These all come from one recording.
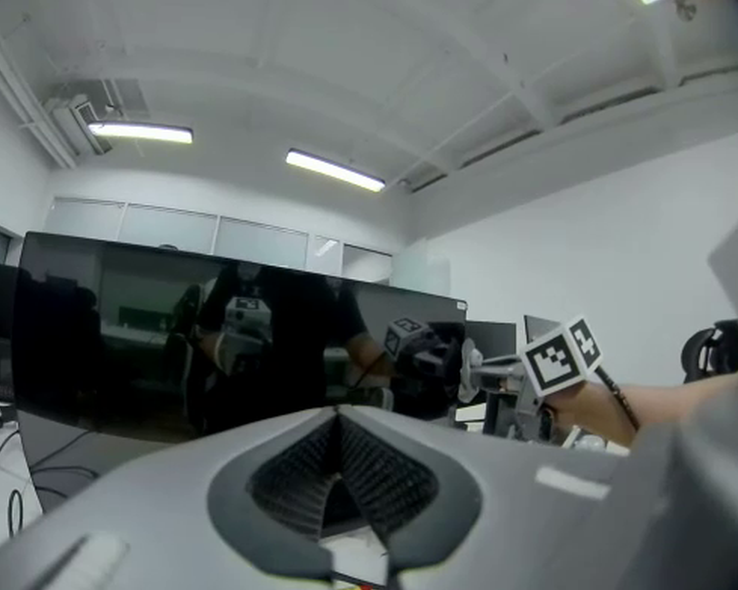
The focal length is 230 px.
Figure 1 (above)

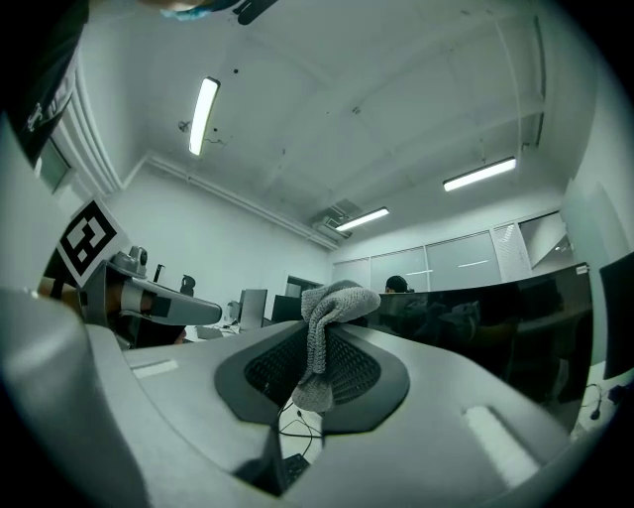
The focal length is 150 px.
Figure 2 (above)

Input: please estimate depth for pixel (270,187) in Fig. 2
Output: 320 cm
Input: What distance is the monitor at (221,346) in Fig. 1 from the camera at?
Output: 19 cm
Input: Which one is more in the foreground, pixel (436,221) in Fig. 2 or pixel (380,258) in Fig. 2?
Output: Pixel (436,221) in Fig. 2
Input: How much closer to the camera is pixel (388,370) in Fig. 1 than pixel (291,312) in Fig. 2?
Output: 85 cm
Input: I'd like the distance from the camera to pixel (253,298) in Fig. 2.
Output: 87 cm
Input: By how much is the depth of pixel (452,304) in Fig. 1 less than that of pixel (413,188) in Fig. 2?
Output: 242 cm
